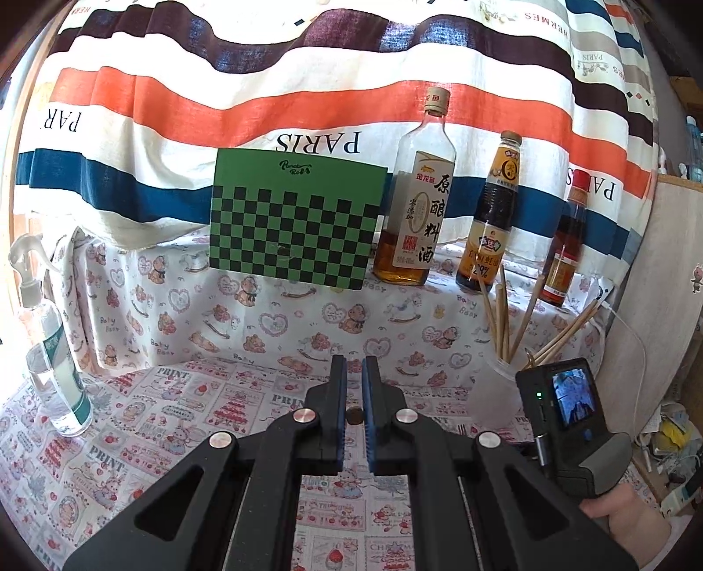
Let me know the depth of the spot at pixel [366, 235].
About 26.5 cm.
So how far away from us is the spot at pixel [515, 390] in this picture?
About 27.2 cm.
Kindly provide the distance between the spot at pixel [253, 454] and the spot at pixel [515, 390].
About 32.1 cm.
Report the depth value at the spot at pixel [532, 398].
About 15.6 cm.
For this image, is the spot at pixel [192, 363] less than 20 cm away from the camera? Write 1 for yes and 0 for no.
0
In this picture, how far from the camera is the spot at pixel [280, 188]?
About 24.1 cm.
